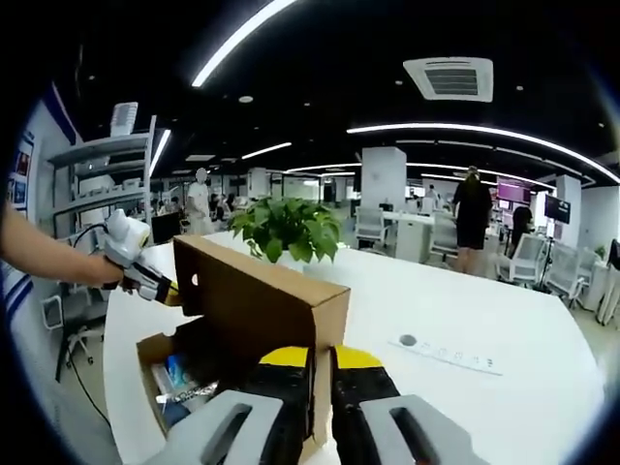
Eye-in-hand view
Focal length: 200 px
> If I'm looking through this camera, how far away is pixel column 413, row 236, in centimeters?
281.2 cm.
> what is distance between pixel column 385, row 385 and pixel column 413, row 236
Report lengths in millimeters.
3074 mm.
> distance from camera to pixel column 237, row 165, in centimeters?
536.7 cm.
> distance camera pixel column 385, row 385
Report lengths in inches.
2.6 in.
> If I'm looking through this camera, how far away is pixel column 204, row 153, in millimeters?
4578 mm.
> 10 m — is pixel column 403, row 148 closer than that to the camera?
Yes.
